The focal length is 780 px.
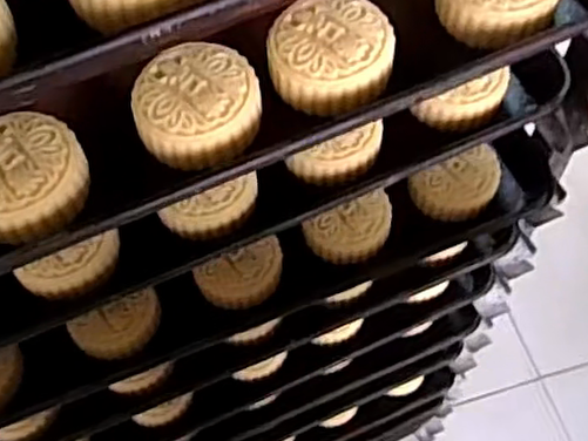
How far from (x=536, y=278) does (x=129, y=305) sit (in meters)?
1.078

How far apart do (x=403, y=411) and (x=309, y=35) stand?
2.362 feet

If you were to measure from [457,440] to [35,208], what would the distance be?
3.977ft

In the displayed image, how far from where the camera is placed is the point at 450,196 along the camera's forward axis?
58.4 cm

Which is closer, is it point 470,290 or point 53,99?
point 53,99

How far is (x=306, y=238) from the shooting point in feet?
1.906

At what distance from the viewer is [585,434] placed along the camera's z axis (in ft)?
4.686

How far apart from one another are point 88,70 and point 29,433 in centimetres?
40.4

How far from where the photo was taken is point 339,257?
574mm

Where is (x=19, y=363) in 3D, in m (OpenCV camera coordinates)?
(-0.193, 0.100, 0.537)

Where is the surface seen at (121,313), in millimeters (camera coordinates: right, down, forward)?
(-121, 65, 540)

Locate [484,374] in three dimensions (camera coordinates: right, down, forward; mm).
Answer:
(351, 285, 1455)

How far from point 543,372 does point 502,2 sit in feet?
3.854

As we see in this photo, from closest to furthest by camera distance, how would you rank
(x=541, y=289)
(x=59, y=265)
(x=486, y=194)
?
(x=59, y=265) → (x=486, y=194) → (x=541, y=289)

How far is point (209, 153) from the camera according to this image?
39.5cm

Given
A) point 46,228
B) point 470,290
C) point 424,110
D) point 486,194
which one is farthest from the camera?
point 470,290

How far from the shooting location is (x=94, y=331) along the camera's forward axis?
54.1 cm

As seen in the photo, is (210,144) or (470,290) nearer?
(210,144)

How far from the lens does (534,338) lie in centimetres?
147.4

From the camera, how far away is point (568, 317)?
143.9 centimetres

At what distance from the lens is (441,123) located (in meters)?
0.518

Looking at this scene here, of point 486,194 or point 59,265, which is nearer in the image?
point 59,265

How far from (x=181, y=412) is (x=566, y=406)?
944 mm
